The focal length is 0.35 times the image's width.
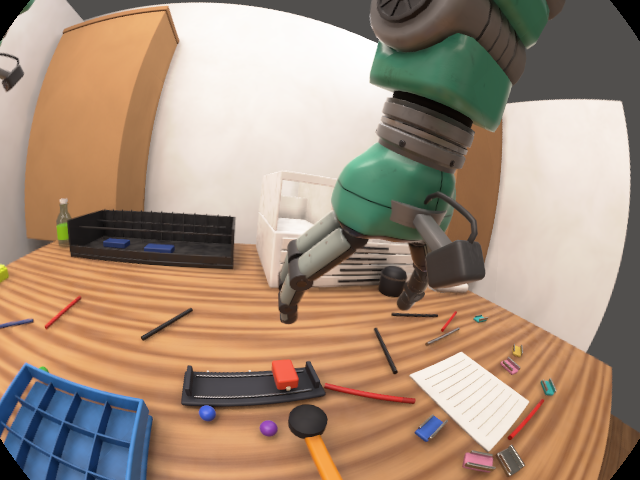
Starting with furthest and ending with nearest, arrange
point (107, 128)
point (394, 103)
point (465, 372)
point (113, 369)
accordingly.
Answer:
point (107, 128), point (465, 372), point (113, 369), point (394, 103)

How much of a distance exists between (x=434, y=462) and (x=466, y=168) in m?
1.233

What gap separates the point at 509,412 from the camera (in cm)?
21.6

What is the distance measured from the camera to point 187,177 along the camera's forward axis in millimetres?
1247

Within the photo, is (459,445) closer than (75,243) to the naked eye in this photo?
Yes

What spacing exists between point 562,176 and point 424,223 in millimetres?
1495

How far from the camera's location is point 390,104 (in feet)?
0.350

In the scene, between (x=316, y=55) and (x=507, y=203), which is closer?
(x=507, y=203)

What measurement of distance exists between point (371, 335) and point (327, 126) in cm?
143.7

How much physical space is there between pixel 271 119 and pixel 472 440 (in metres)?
1.692

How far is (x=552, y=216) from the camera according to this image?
2.634 ft

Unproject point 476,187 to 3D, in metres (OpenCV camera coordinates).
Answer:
(0.889, -0.298, 1.054)

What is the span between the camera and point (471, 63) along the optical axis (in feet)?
0.203

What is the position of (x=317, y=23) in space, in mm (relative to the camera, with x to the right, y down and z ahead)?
(-20, -1718, 1218)

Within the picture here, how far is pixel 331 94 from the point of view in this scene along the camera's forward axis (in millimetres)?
1429

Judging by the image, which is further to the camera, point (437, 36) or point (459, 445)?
point (459, 445)

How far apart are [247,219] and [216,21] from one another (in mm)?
1553

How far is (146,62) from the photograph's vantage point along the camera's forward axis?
0.680 metres

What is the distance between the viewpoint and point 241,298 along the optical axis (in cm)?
57.7

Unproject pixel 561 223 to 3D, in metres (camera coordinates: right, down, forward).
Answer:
(1.349, -0.092, 0.746)

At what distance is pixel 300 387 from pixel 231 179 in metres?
1.338

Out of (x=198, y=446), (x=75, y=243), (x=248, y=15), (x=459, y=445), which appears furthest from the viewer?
(x=248, y=15)

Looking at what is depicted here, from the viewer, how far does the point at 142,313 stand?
392mm
